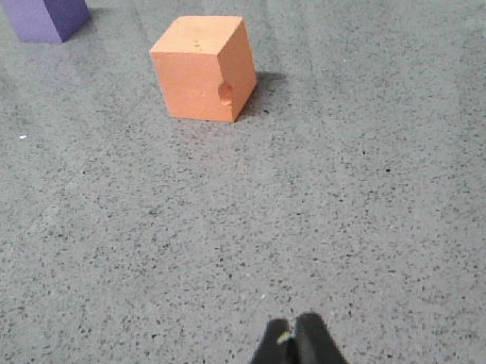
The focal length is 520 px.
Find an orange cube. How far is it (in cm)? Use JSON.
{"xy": [202, 58], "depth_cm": 39.0}
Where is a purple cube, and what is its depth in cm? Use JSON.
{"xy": [44, 4], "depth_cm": 55.4}
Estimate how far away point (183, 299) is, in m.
0.299
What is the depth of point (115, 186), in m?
0.383
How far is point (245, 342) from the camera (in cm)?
27.2
